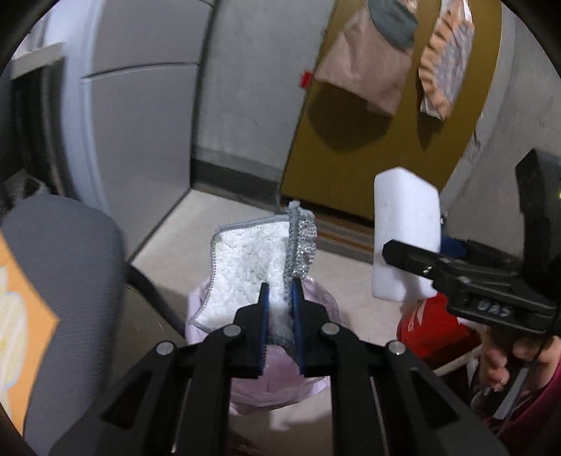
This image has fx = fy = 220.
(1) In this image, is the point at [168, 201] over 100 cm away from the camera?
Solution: no
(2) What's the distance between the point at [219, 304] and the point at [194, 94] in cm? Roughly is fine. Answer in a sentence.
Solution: The point at [219, 304] and the point at [194, 94] are 84 cm apart.
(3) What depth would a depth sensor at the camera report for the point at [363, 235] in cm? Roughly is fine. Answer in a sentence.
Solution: In camera coordinates, the point at [363, 235] has a depth of 102 cm.
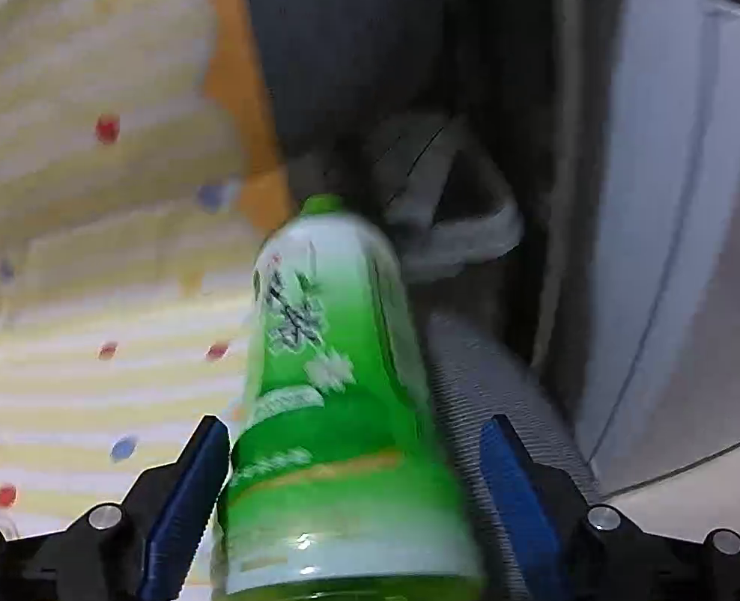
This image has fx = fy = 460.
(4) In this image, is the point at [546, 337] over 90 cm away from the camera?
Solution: no
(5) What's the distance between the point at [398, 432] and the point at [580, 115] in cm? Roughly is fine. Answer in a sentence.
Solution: The point at [398, 432] and the point at [580, 115] are 37 cm apart.
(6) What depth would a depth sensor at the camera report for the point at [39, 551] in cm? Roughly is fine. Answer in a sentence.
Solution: In camera coordinates, the point at [39, 551] has a depth of 6 cm.
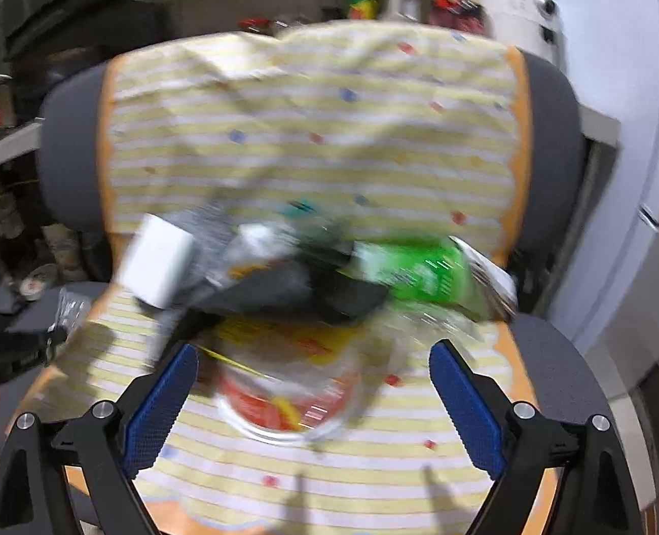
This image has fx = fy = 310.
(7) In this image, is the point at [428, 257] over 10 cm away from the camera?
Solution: yes
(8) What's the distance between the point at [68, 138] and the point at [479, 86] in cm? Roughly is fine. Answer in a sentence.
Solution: The point at [68, 138] and the point at [479, 86] are 60 cm apart.
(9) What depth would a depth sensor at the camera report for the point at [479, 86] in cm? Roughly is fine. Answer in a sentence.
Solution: In camera coordinates, the point at [479, 86] has a depth of 29 cm.
